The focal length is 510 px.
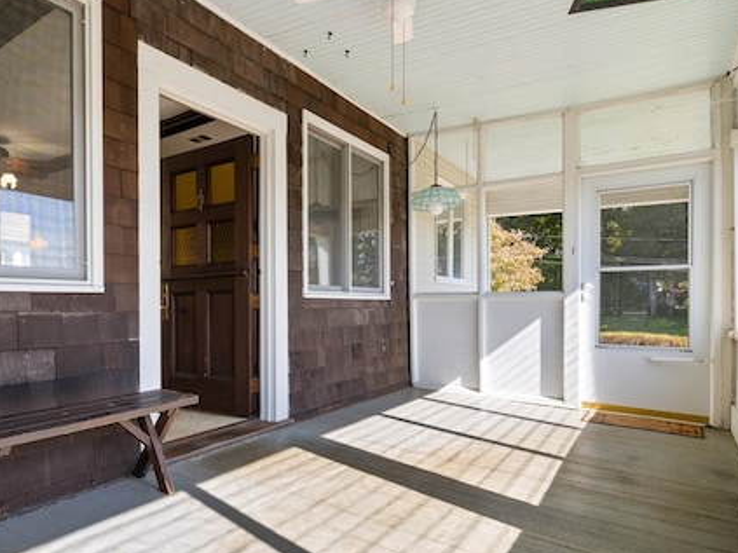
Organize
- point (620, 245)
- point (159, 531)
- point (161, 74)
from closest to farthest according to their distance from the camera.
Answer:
point (159, 531) < point (161, 74) < point (620, 245)

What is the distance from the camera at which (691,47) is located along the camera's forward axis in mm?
4373

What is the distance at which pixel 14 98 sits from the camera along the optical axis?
230cm

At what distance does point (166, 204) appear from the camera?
478cm

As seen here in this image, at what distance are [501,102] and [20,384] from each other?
4.82 metres

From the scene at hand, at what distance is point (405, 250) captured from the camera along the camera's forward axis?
6.16m

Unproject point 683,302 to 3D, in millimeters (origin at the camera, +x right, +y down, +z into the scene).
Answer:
(2762, 253, 4955)

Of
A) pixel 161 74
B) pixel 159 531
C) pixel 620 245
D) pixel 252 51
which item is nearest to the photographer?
pixel 159 531

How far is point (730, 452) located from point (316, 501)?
3065 mm

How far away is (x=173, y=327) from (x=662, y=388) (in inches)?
180

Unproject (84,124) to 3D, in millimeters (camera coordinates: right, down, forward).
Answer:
(-1524, -812, 2580)

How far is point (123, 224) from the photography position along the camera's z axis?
2766mm

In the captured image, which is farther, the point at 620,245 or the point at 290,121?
the point at 620,245

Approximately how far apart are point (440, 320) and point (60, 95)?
4501mm

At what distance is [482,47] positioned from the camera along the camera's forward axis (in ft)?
13.8

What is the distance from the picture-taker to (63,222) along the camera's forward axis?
2.48m

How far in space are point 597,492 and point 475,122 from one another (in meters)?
4.13

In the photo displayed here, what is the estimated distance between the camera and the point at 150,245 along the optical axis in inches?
116

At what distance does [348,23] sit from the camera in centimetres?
378

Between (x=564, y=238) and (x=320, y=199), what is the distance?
97.1 inches

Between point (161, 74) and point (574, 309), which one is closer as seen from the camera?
point (161, 74)

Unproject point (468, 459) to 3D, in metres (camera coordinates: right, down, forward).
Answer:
(0.64, 1.22, 3.41)

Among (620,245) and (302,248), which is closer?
(302,248)
